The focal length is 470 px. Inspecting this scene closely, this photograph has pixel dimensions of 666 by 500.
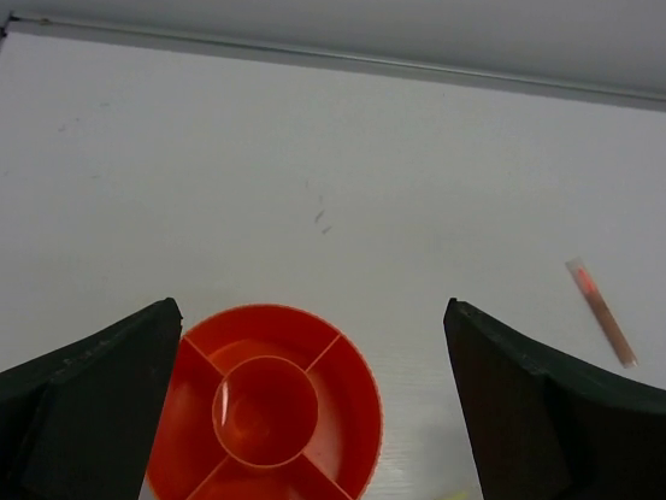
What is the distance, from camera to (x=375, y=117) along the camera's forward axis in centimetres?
56.0

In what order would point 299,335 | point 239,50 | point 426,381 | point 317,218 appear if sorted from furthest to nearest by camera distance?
point 239,50
point 317,218
point 426,381
point 299,335

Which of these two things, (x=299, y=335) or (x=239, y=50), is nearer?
(x=299, y=335)

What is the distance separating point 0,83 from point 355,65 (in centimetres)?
40.5

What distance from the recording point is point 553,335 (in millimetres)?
453

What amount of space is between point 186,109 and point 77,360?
47.3cm

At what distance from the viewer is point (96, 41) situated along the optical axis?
55.5cm

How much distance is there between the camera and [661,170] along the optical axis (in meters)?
0.599

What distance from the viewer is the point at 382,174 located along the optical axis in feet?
1.702

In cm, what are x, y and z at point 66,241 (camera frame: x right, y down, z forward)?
(-23.7, -0.8, 41.7)

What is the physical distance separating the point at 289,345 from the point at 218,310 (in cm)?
9.2

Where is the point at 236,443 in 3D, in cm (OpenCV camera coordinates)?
(-6.8, 13.7, 33.1)

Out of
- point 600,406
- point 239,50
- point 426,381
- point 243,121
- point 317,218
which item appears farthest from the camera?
point 239,50

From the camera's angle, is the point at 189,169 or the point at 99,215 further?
the point at 189,169

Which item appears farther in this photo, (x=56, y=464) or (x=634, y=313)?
(x=634, y=313)

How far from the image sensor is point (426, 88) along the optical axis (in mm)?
603

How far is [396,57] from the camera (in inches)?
26.30

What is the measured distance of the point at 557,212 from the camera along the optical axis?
532mm

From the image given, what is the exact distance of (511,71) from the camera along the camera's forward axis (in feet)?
2.284

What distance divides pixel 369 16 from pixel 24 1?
1.429ft

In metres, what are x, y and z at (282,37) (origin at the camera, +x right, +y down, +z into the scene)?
(-0.069, -0.288, 0.641)

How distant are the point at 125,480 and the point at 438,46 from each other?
2.216 feet

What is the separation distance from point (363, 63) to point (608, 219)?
1.180ft
